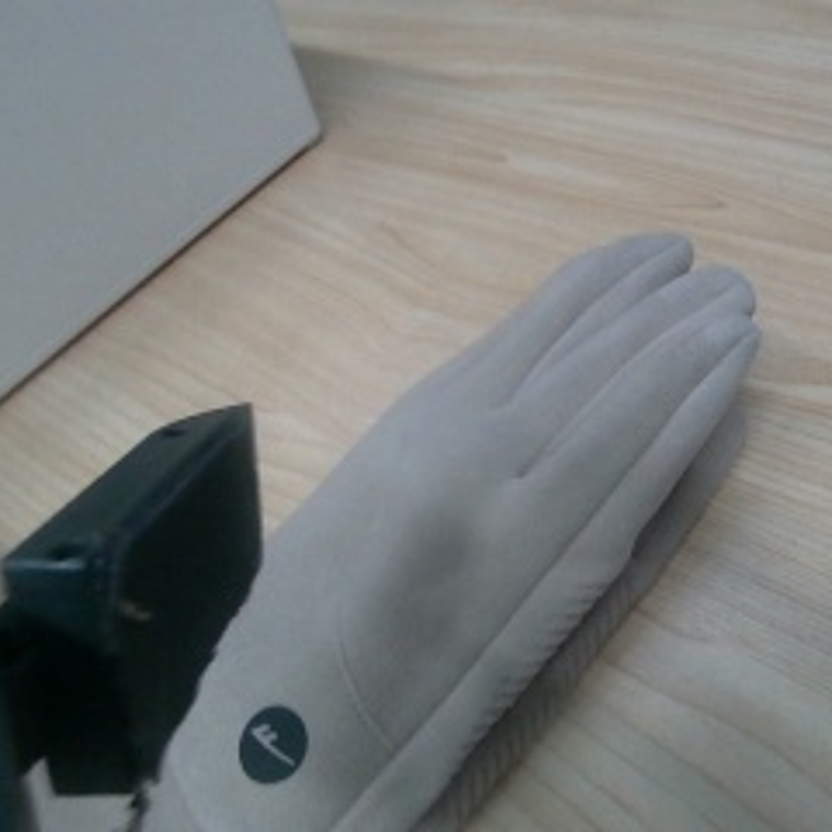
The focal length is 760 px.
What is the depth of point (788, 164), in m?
0.292
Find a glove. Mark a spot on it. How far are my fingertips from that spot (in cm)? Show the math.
Where the fingertips would meet: at (540, 459), depth ≈ 11.2 cm
Glove: at (448, 556), depth ≈ 17.7 cm
Forward = object depth − fingertip depth = 17.7 − 11.2 = 6.5 cm
Right of the fingertips ≈ -1.6 cm
Down from the fingertips ≈ 2.7 cm
Total distance = √(forward² + right² + down²) = √(6.5² + (-1.6)² + 2.7²) = 7.2 cm
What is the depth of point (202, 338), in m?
0.290
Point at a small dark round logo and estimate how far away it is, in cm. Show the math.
Pixel: (275, 736)
Edge pixels: (240, 745), (306, 745)
Size in pixels = 306 − 240 = 66 px
True size ≈ 1.5 cm
Depth = focal length × true size ÷ size in pixels = 760 × 1.5 ÷ 66 = 17.3 cm
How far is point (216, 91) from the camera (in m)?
0.311
